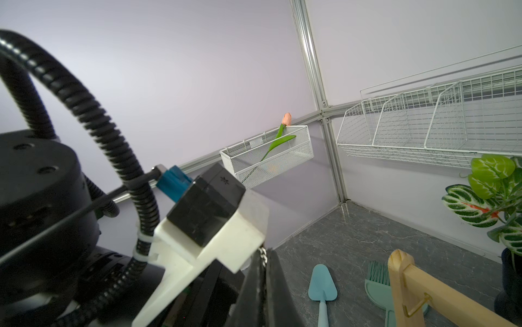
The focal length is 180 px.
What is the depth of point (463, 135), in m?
0.408
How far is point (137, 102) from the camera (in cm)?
52.2
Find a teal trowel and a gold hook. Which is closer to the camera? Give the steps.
Teal trowel: at (321, 290), depth ≈ 47.4 cm
Gold hook: at (426, 295), depth ≈ 17.2 cm
Depths: 17.2 < 47.4
Answer: gold hook
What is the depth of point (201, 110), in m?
0.590
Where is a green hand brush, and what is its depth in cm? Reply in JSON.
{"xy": [378, 287], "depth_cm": 44.0}
